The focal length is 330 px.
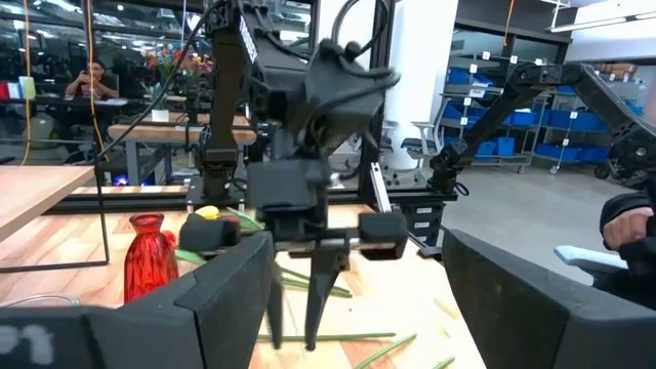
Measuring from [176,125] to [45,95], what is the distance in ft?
7.80

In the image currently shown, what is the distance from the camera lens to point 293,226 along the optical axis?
0.909ft

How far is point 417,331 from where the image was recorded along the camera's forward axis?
40.9 cm

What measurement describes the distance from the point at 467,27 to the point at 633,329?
5736 millimetres

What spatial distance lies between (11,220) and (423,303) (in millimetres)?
461

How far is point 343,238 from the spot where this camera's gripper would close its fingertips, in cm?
17.3

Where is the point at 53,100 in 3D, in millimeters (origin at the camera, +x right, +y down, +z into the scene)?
(-2784, -872, 3300)

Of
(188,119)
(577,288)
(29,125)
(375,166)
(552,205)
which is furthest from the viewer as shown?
(552,205)

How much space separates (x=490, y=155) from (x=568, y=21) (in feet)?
7.25

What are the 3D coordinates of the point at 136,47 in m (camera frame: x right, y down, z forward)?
(-2.114, -1.529, 3.588)

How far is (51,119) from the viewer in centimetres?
336.9

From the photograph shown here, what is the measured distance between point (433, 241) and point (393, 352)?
0.62 metres

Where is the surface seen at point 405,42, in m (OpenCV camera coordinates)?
(1.048, -2.020, 4.600)

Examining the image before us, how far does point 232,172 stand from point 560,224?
371.6 cm

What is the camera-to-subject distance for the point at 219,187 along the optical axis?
0.73m

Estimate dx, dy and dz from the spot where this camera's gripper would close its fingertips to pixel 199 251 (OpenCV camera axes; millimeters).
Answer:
(-120, 35, 169)

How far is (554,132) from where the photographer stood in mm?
5604

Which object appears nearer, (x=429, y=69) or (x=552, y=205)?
(x=552, y=205)

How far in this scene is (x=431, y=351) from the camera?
378 millimetres

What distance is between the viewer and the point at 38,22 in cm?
340.0

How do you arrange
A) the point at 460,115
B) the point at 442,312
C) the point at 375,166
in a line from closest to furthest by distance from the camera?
the point at 442,312, the point at 375,166, the point at 460,115

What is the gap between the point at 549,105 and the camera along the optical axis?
212.55 inches

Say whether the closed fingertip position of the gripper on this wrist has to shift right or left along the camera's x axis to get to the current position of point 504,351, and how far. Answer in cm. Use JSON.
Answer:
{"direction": "right", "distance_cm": 3.0}

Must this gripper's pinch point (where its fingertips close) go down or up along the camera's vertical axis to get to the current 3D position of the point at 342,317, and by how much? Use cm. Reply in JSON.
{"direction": "down", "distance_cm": 14.6}

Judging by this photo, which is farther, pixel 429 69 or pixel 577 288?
pixel 429 69

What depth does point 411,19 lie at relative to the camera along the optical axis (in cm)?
453.9

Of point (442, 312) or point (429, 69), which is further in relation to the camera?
point (429, 69)
